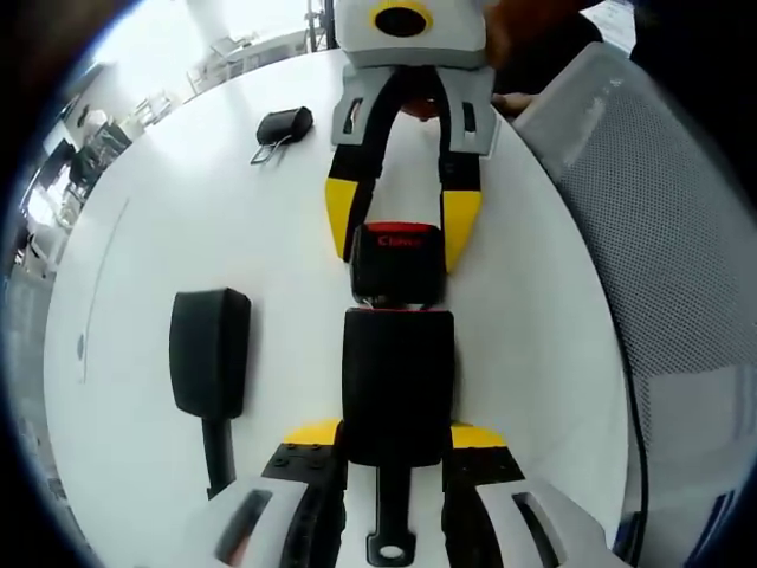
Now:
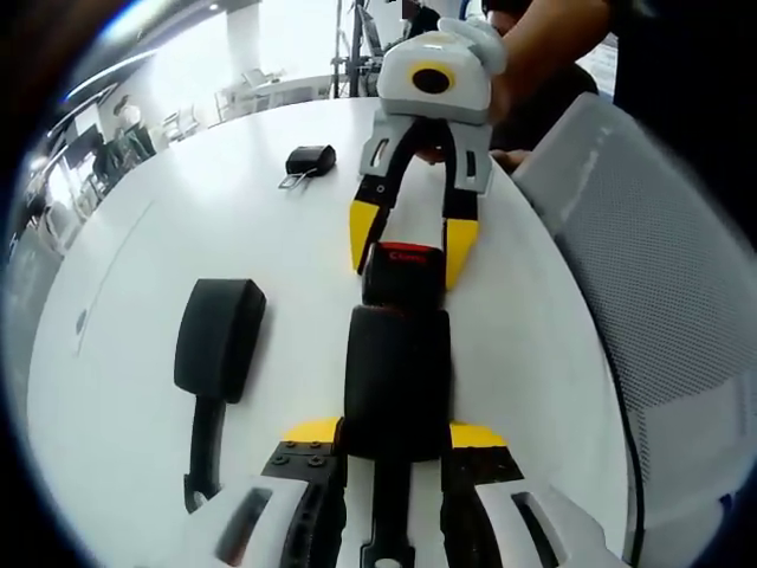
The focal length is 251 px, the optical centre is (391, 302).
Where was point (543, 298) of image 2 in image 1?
[553, 274]
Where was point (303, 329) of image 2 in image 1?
[293, 330]
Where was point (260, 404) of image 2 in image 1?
[261, 411]
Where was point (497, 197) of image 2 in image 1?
[500, 152]
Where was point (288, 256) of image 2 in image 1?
[268, 244]
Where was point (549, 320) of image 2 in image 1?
[559, 299]
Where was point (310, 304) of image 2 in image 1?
[298, 300]
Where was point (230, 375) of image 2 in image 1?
[227, 393]
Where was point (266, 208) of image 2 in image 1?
[241, 189]
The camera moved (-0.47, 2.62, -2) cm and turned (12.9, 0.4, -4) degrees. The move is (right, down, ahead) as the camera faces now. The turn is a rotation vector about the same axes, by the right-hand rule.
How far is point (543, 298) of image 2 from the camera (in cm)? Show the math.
Same point in image 1: (553, 274)
Lens distortion: too large to triangulate
Estimated depth ≈ 17.7 cm
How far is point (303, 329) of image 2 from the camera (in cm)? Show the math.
Same point in image 1: (293, 330)
Lens distortion: small
Corrected for the turn = (293, 330) rotated by (-12.9, -0.4, 4) degrees = (282, 382)
Parallax in y = 382 - 329 = 53 px
Pixels from centre = 382 - 302 = 80 px
Depth = (focal length × move down - pixels from centre × move ahead) / parallax = (251 × 2.62 - 80 × (-2)) / 53 = (657.62 - (-160)) / 53 = 817.62 / 53 = 15.4 cm
